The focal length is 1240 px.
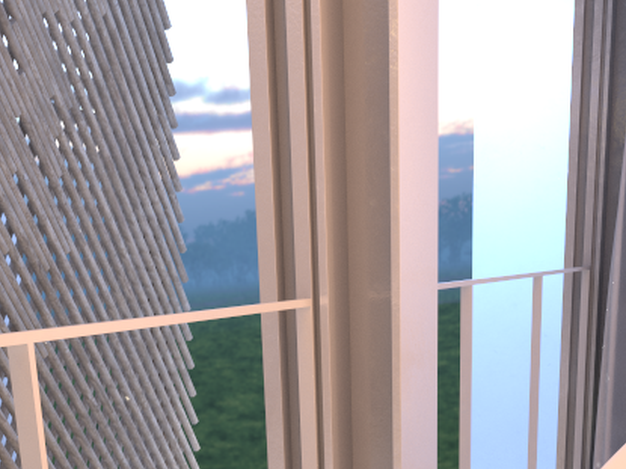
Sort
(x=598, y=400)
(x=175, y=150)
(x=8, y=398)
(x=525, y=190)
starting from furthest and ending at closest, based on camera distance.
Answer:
(x=525, y=190) > (x=175, y=150) > (x=8, y=398) > (x=598, y=400)

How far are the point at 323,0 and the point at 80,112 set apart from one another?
325 cm

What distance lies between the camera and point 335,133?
1476mm

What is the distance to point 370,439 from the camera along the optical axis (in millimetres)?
1488

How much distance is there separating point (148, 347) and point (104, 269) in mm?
484

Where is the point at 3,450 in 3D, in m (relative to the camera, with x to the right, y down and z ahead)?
(-0.91, 0.58, 3.77)

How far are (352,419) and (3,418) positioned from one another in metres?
2.51

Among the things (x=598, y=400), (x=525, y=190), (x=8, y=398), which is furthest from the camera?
(x=525, y=190)

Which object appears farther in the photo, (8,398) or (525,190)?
(525,190)

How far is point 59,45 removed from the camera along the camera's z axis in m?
4.53

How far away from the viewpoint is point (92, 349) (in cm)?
451

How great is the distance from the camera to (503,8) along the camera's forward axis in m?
9.63

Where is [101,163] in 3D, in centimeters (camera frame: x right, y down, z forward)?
(-72, -23, 473)

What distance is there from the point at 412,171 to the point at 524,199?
26.9 feet

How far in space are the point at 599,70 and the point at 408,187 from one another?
185cm

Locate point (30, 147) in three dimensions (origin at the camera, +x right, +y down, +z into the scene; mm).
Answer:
(-892, -262, 4371)

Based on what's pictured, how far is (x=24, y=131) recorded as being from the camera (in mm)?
4312

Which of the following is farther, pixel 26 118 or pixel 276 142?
pixel 26 118

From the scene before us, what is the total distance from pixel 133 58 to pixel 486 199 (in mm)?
4878

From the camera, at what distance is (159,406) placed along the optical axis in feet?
16.6

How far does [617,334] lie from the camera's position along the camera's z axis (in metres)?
3.04

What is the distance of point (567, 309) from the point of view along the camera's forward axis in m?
3.20
